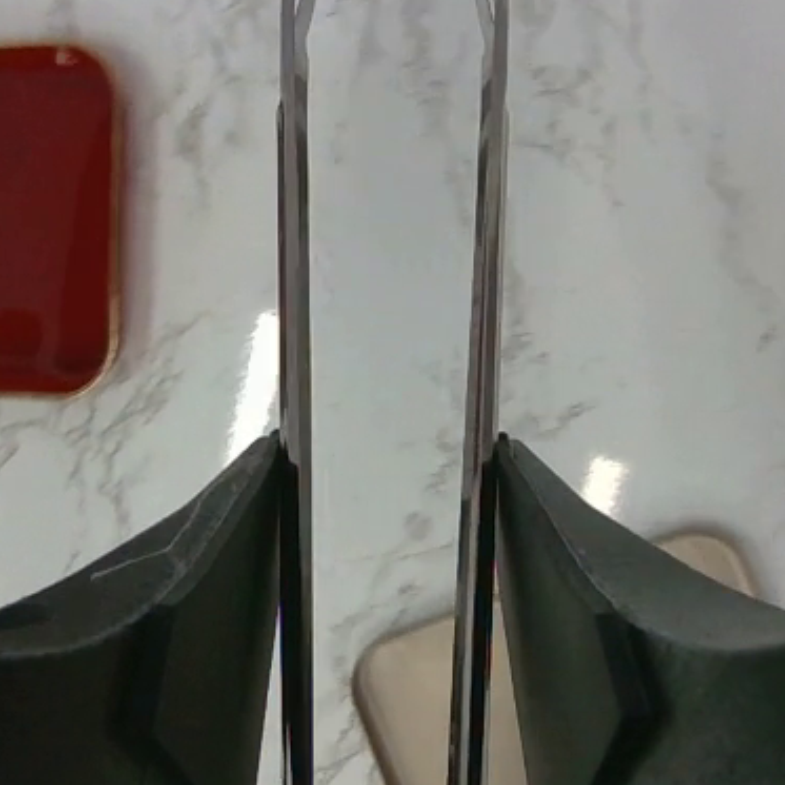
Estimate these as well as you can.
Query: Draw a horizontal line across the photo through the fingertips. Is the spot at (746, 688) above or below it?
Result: In the photo, the spot at (746, 688) is below the fingertips.
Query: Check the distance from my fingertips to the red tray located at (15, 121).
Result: Measured from the fingertips, the red tray located at (15, 121) is 13.5 inches away.
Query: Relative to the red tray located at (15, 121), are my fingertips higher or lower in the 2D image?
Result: In the 2D image, the fingertips appear lower than the red tray located at (15, 121).
